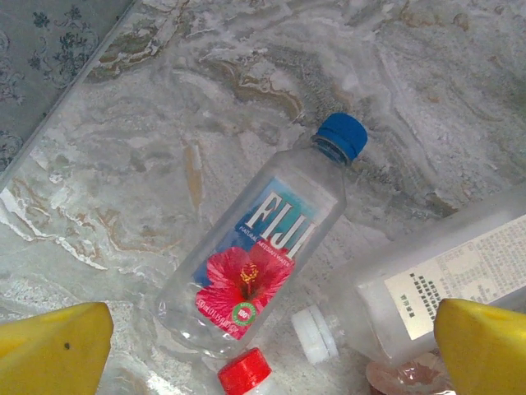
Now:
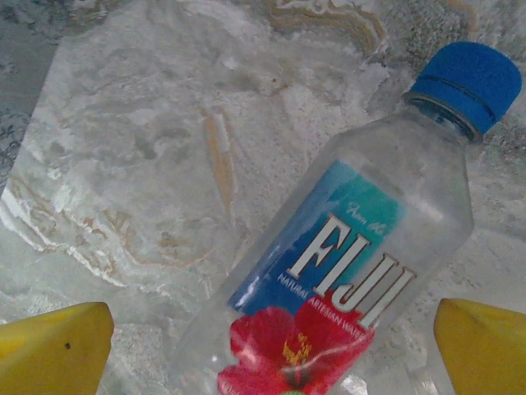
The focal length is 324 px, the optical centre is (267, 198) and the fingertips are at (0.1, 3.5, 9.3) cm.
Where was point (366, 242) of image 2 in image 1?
[290, 206]
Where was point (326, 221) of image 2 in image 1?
[269, 194]
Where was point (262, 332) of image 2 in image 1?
[228, 262]
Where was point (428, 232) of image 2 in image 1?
[323, 203]
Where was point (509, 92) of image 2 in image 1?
[362, 140]
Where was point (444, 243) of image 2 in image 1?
[332, 210]
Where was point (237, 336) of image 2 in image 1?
[211, 267]
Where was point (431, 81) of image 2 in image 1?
[325, 130]
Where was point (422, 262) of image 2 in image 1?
[320, 218]
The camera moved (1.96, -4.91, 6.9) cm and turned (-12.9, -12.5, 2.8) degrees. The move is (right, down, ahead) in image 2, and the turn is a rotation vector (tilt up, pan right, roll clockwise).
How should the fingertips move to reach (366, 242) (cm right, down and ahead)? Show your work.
Same point in image 1: (290, 206)
Lens distortion: small
Without the rotation = (290, 206) rotated by (12.9, 12.5, -2.8) degrees = (363, 128)
Disparity in y = 128 − 242 = -114 px
Pixels from centre = 128 − 198 = -70 px
Depth = (focal length × move down − pixels from centre × move ahead) / disparity = (324 × (-4.91) − (-70) × 6.9) / (-114) = (-1590.84 − (-483)) / (-114) = -1107.84 / (-114) = 9.7 cm
Right of the camera = (x − centre x) × depth / focal length = (366 − 267) × 9.7 / 324 = 3.0 cm
Down from the camera = (y − centre y) × depth / focal length = (242 − 198) × 9.7 / 324 = 1.3 cm
Offset = (right, down, depth) − fingertips = (3.0, 1.3, 9.7) − (0.1, 3.5, 9.3) = (2.9, -2.2, 0.4) cm
Is that point where the fingertips would close? maybe
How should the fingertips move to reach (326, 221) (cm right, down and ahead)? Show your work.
Same point in image 1: (269, 194)
Lens distortion: small
Without the rotation = (269, 194) rotated by (12.9, 12.5, -2.8) degrees = (340, 116)
Disparity in y = 116 − 221 = -105 px
Pixels from centre = 116 − 198 = -82 px
Depth = (focal length × move down − pixels from centre × move ahead) / disparity = (324 × (-4.91) − (-82) × 6.9) / (-105) = (-1590.84 − (-565.8)) / (-105) = -1025.04 / (-105) = 9.8 cm
Right of the camera = (x − centre x) × depth / focal length = (326 − 267) × 9.8 / 324 = 1.8 cm
Down from the camera = (y − centre y) × depth / focal length = (221 − 198) × 9.8 / 324 = 0.7 cm
Offset = (right, down, depth) − fingertips = (1.8, 0.7, 9.8) − (0.1, 3.5, 9.3) = (1.7, -2.8, 0.5) cm
Is that point where the fingertips would close? no
